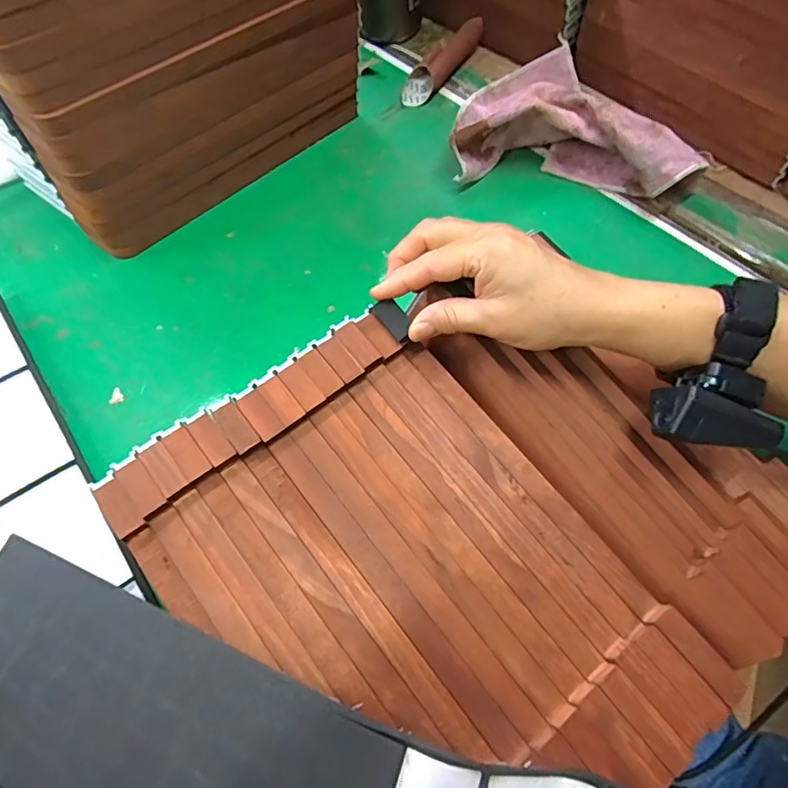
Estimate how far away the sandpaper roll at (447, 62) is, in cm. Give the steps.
Endpoints: (482, 19), (402, 105)
Actual size ≈ 13.4 cm
Apparent size = √((482 - 402)² + (105 - 19)²) = 117 px
Focal length ≈ 520 px
Depth = focal length · actual size / apparent size = 520 · 13.4 / 117 = 59.6 cm
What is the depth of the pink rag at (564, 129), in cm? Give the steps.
Endpoints: (450, 140), (707, 162)
Actual size ≈ 25.5 cm
Apparent size = √((707 - 450)² + (162 - 140)²) = 258 px
Depth = focal length · actual size / apparent size = 520 · 25.5 / 258 = 51.4 cm
